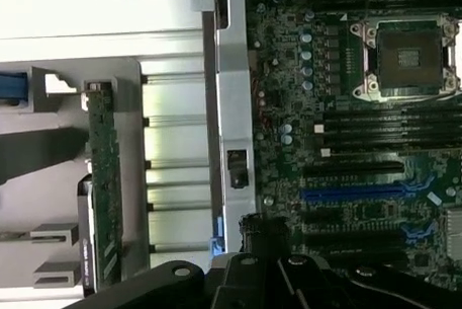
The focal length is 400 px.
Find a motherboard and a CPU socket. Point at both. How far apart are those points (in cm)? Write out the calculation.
Motherboard: pixel (405, 74), depth ≈ 35.0 cm
CPU socket: pixel (407, 50), depth ≈ 35.0 cm
Difference across the image ≈ 2.1 cm
Depth difference = 35.0 − 35.0 = 0.0 cm
Total distance = √(difference across the image² + depth difference²) = √(2.1² + 0.0²) = 2.1 cm
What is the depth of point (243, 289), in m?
0.09
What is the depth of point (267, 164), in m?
0.35
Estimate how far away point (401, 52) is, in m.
0.35
